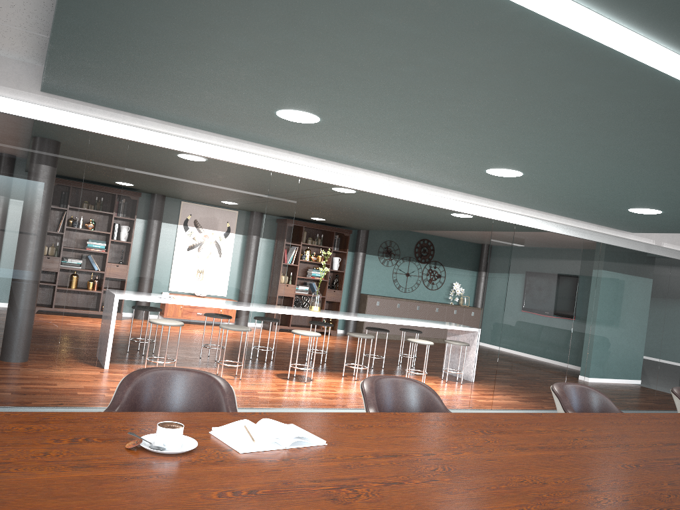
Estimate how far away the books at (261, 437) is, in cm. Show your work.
Endpoints: (210, 432), (326, 444)
True size ≈ 33.0 cm
Size in the image = sqrt((326 - 210)^2 + (444 - 432)^2) = 117 px
Focal length ≈ 590 px
Distance = focal length * true size / size in the image = 590 * 33.0 / 117 = 166.4 cm
